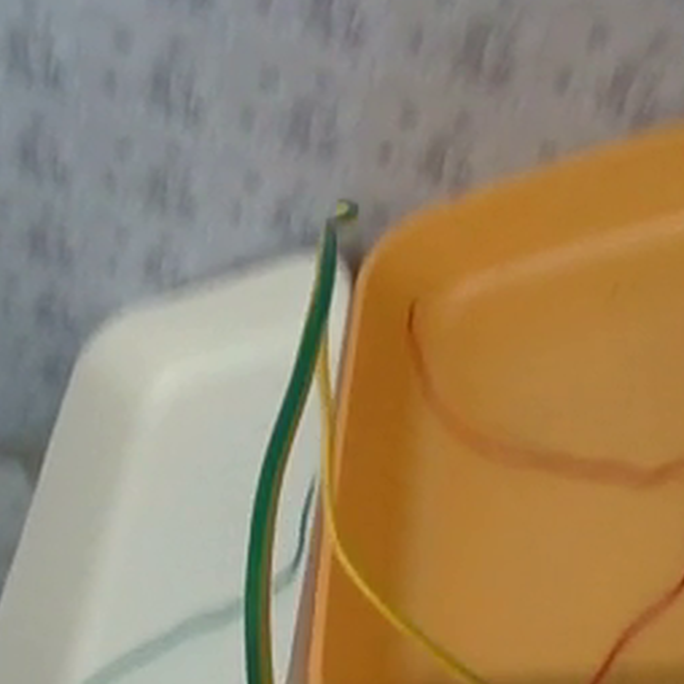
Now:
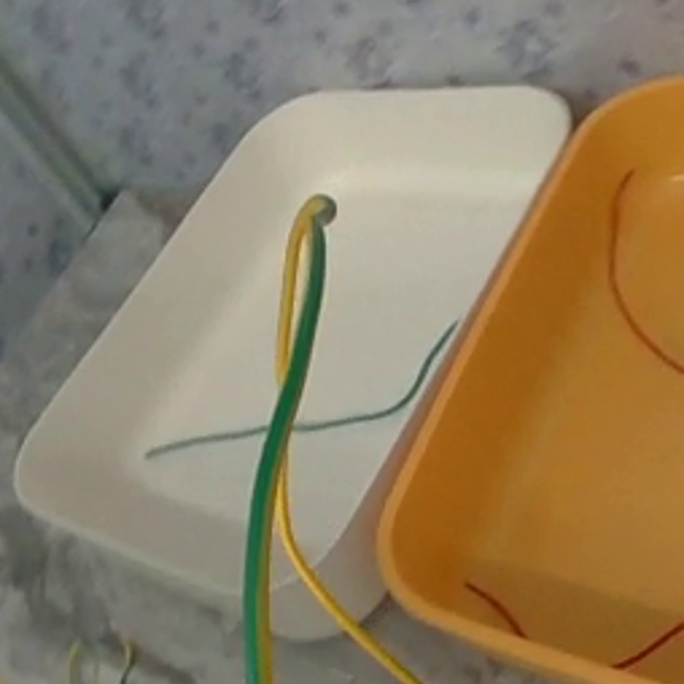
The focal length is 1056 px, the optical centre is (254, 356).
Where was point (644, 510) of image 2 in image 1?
[529, 589]
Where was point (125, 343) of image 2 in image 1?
[26, 597]
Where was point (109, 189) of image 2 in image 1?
out of view
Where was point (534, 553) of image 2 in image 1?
[452, 661]
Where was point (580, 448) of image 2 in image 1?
[458, 553]
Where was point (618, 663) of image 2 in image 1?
out of view
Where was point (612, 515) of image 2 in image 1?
[505, 603]
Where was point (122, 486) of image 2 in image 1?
out of view
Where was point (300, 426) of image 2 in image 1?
[211, 618]
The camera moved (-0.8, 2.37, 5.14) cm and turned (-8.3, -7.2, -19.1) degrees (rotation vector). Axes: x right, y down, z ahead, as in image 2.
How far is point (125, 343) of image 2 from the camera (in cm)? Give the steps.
Same point in image 1: (26, 597)
Lens distortion: small
Without the rotation = (26, 597) rotated by (8.3, 7.2, 19.1) degrees = (124, 377)
Disparity in y = 377 − 343 = 34 px
Pixels from centre = 377 − 356 = 21 px
Depth = (focal length × move down − pixels from centre × move ahead) / disparity = (1056 × 2.37 − 21 × 5.14) / 34 = (2502.72 − 107.94) / 34 = 2394.78 / 34 = 70.4 cm
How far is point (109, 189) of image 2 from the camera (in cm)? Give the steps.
Same point in image 1: out of view, so can't triangulate
Estimated depth ≈ 100.9 cm
